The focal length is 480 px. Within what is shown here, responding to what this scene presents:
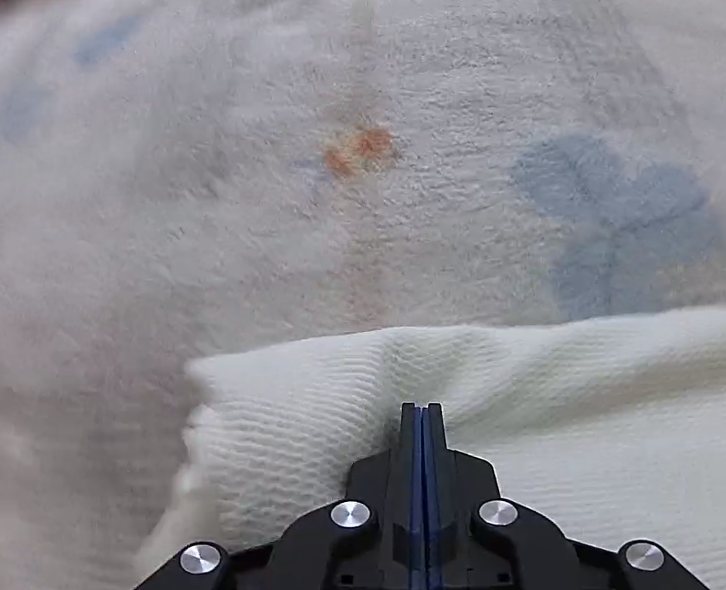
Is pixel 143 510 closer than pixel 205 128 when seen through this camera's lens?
Yes

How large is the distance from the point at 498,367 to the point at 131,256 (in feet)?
0.543

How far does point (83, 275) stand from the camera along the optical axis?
20.1 cm

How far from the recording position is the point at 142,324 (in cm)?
18.4

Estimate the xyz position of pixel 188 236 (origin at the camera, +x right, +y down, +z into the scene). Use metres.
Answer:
(-0.077, -0.026, 0.197)

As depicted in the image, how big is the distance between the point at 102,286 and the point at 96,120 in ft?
0.410

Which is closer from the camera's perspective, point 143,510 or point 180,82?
point 143,510

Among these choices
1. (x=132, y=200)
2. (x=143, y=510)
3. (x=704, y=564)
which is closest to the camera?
(x=704, y=564)

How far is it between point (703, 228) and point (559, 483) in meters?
0.133

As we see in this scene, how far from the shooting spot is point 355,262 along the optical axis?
7.08 inches

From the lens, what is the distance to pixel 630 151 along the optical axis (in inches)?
7.23

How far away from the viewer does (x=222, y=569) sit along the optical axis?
68mm

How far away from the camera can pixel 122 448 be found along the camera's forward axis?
0.164 meters

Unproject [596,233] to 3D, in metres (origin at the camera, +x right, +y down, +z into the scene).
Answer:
(0.092, -0.025, 0.170)

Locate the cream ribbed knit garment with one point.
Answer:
(682, 424)

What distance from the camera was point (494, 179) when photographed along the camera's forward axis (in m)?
0.187

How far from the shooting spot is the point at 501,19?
0.747 ft

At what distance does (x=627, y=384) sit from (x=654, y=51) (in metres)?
0.206
